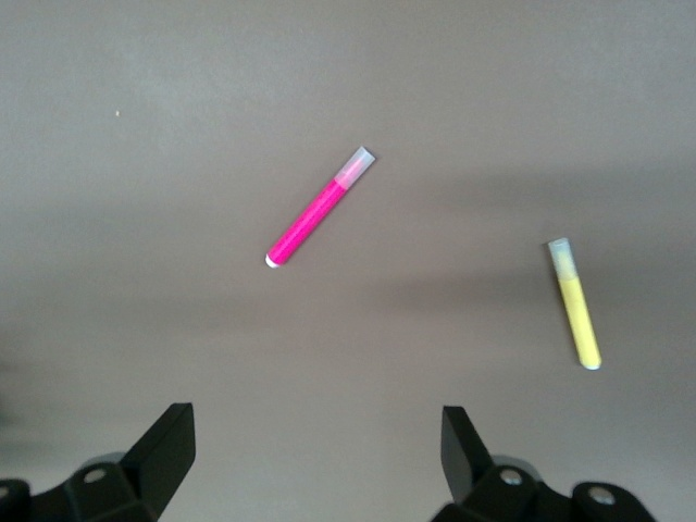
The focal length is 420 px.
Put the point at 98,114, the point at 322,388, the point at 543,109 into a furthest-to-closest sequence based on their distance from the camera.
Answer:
the point at 322,388, the point at 98,114, the point at 543,109

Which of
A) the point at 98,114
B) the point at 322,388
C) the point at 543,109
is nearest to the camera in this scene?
the point at 543,109

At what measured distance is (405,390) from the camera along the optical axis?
0.424m

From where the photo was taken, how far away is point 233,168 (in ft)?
1.206

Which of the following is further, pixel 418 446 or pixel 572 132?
pixel 418 446

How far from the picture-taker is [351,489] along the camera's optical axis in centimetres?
46.8

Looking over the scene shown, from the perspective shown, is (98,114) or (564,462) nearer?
(98,114)

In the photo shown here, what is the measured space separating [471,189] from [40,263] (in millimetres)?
415

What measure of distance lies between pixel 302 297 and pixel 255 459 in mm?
205

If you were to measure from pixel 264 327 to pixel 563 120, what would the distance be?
0.322m

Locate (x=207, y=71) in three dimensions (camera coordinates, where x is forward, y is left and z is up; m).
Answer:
(0.345, 0.118, 0.158)

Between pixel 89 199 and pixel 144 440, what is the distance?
0.337 m

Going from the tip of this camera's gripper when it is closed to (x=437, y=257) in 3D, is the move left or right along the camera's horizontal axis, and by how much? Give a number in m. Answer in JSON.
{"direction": "right", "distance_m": 0.089}

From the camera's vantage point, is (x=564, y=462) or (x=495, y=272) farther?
(x=564, y=462)

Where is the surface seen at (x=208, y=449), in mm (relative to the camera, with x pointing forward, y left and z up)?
(465, 158, -208)

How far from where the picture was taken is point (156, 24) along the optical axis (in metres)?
0.337

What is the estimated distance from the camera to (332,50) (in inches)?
13.15

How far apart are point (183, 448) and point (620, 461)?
46.9 centimetres

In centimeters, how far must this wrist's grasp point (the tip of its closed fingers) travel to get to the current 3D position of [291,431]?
31.4

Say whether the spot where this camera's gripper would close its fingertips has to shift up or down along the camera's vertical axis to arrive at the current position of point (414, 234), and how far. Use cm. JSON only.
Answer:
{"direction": "up", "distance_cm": 8.5}

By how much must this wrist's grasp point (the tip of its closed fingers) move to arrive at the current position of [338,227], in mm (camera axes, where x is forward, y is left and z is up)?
(214, 0, 91)

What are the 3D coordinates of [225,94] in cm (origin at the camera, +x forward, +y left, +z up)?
(34.9, 10.4, 14.1)

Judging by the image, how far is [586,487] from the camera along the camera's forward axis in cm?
9.9

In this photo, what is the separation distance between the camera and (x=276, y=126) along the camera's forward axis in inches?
13.97

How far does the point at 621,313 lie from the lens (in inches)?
15.12

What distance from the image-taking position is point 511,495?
0.321 ft

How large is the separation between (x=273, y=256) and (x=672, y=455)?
0.449 m
